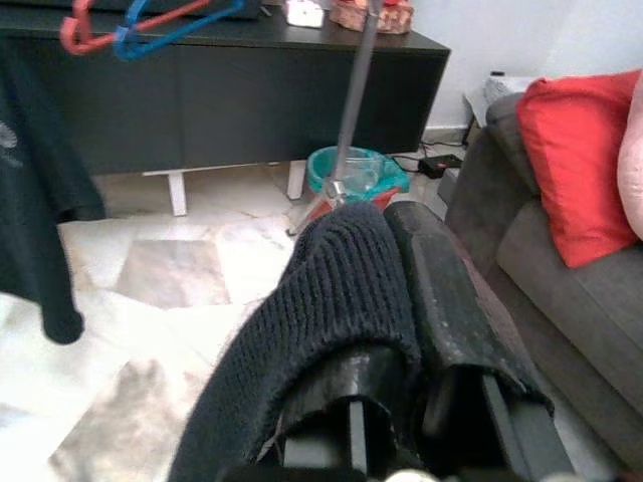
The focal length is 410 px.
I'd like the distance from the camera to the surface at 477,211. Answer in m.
About 0.991 metres

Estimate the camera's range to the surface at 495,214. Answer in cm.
About 93.5 centimetres

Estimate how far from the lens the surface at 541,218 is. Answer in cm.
About 81.4 centimetres

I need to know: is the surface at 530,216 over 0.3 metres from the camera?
Yes

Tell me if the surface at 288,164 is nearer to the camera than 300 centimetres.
Yes

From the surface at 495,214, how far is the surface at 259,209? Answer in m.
About 0.739 metres

